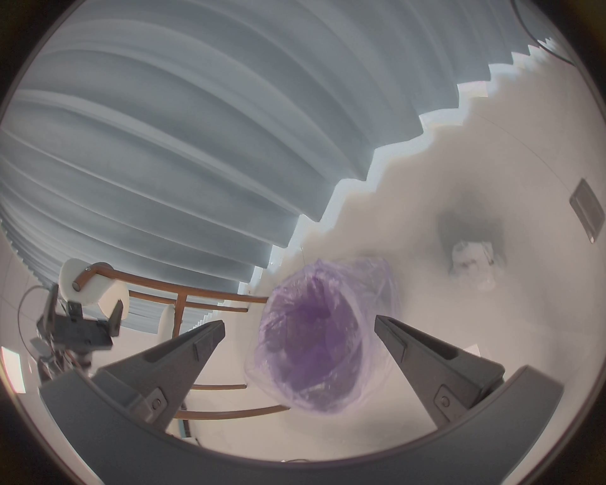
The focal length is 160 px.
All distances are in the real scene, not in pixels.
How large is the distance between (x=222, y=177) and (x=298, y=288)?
16.43 inches

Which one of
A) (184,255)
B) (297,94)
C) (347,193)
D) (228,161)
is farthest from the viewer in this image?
(184,255)

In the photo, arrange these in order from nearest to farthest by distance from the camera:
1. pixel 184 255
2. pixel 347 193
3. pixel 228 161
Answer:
pixel 228 161
pixel 347 193
pixel 184 255

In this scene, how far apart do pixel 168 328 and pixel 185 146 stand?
0.488m

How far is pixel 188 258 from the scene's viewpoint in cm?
66.7

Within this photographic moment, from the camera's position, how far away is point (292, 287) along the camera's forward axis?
282 mm

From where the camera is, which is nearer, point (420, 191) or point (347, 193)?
point (420, 191)

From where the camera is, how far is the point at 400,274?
1.190ft

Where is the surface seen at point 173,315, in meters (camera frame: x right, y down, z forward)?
(-0.396, 0.225, 0.396)

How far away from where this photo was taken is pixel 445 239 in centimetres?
30.3

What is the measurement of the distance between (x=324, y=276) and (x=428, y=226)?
31.0 centimetres

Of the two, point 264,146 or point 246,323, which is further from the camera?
point 246,323

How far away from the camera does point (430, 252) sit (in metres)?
0.324

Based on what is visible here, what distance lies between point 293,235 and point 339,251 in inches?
10.94

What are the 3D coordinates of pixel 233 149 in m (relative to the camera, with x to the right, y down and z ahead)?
(-0.174, -0.235, 0.364)

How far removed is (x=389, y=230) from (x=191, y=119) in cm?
57.0

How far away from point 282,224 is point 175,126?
46.8cm

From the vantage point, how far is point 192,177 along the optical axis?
41.5cm

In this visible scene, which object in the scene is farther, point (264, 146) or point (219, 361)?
point (219, 361)

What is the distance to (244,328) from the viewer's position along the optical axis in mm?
807

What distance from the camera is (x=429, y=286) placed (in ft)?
0.999

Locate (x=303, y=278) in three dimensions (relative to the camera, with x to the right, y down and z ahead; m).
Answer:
(0.002, 0.060, 0.264)

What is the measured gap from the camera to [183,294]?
0.431m
